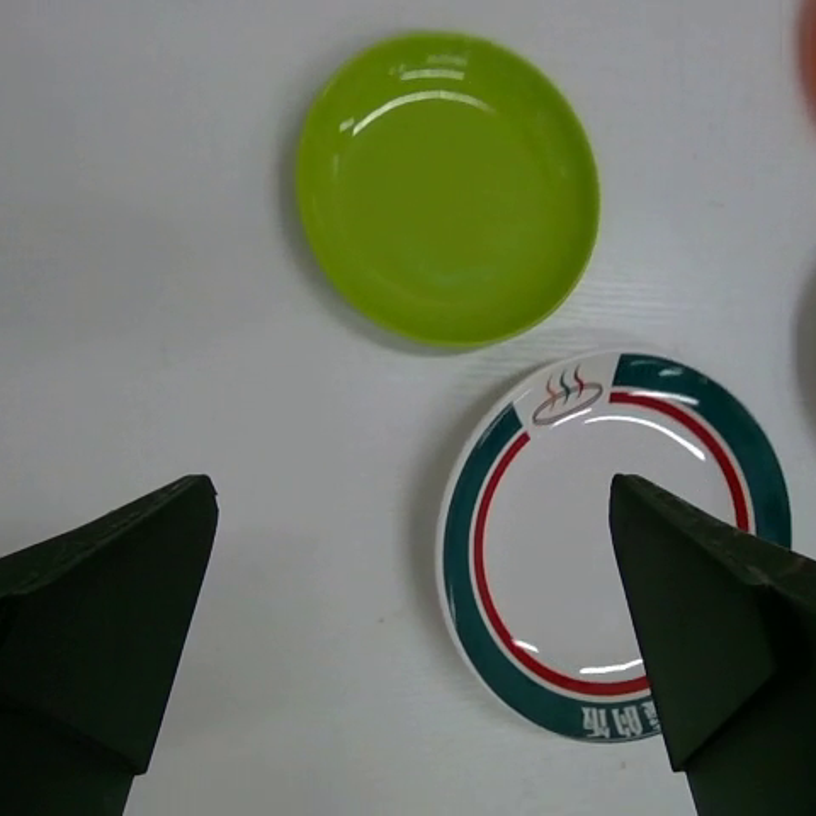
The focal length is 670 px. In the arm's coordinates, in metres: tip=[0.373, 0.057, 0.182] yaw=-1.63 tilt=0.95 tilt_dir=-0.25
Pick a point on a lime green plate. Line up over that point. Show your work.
Lime green plate: at (449, 177)
Going straight down, the gripper lands at: (331, 465)
Error right in the image ≈ 0.058 m
Error up in the image ≈ 0.141 m
Image right, in the arm's axes = (cos(yaw), sin(yaw)) = (cos(-1.63), sin(-1.63)) = (-0.059, -0.998)
Image up, in the arm's axes = (-sin(yaw), cos(yaw)) = (0.998, -0.059)
Move = error right × image right + error up × image up = 0.058 × (-0.059, -0.998) + 0.141 × (0.998, -0.059) = (0.137, -0.066) m
New position = tip + move = (0.373, 0.057) + (0.137, -0.066) = (0.510, -0.009) m
Length of the move = √(0.137² + (-0.066)²) = 0.152 m
Lined up before the move (within 0.02 m)? 0.152 ≥ 0.02, so no
